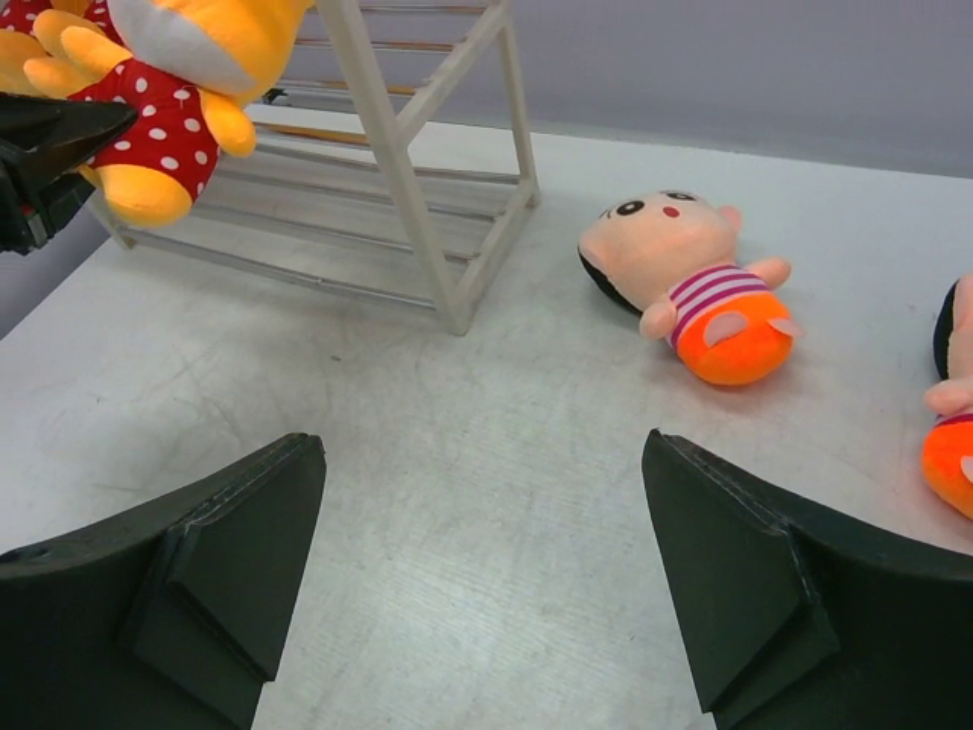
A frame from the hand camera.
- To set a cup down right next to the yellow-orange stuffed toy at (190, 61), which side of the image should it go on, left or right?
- Left
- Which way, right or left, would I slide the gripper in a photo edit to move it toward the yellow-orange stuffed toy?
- Left
